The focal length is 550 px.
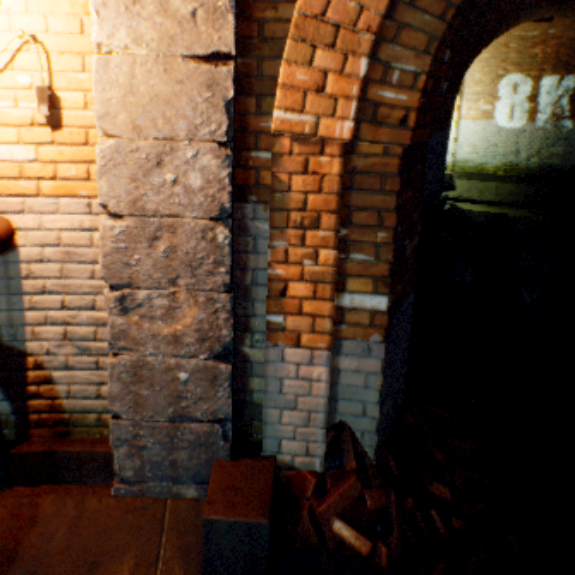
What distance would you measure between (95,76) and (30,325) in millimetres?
1442

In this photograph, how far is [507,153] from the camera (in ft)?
54.2

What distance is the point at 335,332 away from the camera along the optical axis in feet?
10.3

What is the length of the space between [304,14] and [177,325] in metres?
1.66

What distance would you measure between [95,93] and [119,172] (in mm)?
390

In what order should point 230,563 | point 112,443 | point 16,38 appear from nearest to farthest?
point 16,38, point 230,563, point 112,443

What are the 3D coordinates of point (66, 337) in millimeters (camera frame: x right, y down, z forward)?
(-1258, 268, 3091)

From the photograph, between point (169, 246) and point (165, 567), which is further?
point (165, 567)

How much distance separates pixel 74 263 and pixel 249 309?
993 millimetres

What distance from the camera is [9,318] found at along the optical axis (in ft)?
9.85

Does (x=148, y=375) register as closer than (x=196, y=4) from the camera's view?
No

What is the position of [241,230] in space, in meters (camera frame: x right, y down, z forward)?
(-0.25, -0.32, 2.92)

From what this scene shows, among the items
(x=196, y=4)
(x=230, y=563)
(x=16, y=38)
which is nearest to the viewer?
(x=196, y=4)

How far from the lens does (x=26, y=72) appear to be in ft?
8.47

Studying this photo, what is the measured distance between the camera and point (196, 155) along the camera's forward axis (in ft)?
8.50

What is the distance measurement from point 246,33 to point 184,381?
1.84m

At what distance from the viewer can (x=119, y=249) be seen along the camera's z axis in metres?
2.74

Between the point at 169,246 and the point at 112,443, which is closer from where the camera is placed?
the point at 169,246

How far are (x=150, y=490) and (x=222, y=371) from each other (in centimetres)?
85

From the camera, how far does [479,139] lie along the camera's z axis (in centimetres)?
1663

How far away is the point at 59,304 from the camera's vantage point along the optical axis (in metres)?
3.02

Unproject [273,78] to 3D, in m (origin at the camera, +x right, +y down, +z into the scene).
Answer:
(-0.07, -1.06, 2.65)

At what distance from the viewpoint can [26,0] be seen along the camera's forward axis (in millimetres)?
2468
